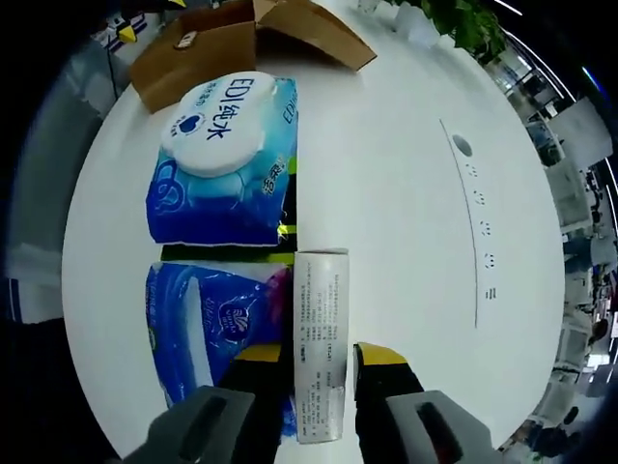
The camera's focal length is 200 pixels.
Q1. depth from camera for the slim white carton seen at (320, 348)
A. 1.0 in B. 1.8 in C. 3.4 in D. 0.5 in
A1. C.

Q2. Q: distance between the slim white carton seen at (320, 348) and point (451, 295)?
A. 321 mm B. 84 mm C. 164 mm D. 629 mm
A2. C.

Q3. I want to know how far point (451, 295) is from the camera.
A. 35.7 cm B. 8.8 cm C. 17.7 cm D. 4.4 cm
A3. C.

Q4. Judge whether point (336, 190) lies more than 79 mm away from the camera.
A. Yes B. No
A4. A.

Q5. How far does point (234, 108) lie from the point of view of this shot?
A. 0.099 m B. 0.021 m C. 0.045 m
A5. A.

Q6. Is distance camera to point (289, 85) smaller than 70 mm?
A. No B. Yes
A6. A.

